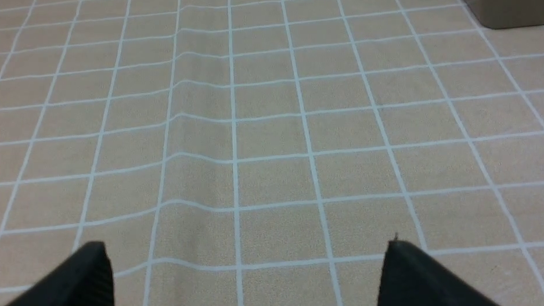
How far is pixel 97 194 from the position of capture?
0.312 metres

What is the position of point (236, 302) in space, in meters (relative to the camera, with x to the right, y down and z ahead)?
(-0.018, 0.073, 0.256)

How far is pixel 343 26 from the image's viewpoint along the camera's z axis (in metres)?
0.429

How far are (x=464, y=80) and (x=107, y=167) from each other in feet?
0.810

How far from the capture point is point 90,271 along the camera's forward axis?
0.324 ft

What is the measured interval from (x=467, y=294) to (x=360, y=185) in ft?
0.700

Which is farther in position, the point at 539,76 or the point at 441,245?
the point at 539,76

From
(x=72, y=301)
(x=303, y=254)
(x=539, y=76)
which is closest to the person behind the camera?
(x=72, y=301)

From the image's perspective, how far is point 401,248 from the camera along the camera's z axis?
11.3cm

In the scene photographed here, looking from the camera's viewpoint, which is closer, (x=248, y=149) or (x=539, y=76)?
(x=248, y=149)

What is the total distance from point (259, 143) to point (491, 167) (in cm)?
13.7

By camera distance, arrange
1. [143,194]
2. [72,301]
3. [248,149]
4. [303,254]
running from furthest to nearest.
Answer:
1. [248,149]
2. [143,194]
3. [303,254]
4. [72,301]

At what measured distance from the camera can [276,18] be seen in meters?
0.444

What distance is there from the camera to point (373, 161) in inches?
12.59

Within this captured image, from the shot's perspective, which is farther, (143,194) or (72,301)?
(143,194)

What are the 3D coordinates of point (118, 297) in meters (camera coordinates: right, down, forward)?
(-0.077, 0.072, 0.260)

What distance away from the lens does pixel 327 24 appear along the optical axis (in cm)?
43.2

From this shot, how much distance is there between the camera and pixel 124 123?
1.169 feet

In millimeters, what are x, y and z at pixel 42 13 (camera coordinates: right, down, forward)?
(-213, -130, 474)

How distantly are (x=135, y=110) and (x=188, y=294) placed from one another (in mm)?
157

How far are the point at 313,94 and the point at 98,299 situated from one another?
281 millimetres

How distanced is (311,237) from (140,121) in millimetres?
150

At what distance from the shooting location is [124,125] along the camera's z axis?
35.5 centimetres
